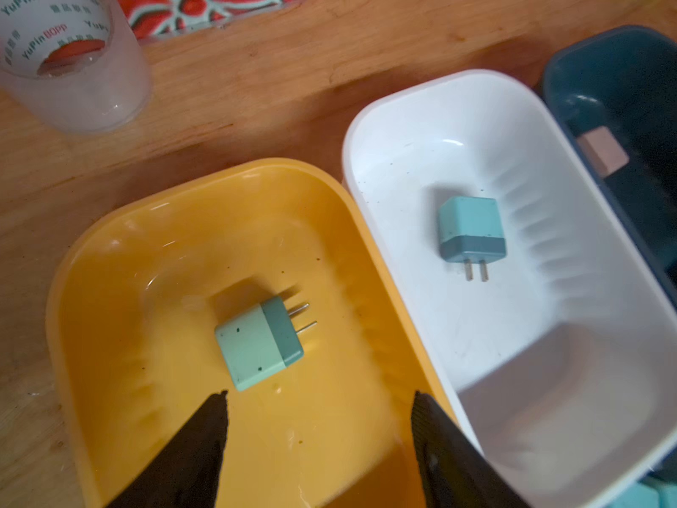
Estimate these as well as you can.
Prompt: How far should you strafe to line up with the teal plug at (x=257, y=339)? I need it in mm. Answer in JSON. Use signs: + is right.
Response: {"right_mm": -37}

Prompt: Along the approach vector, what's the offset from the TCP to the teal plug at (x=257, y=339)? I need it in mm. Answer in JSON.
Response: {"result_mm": 70}

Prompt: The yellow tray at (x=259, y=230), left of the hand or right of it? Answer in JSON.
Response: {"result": "left"}

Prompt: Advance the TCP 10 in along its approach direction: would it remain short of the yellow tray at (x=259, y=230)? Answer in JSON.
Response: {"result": false}

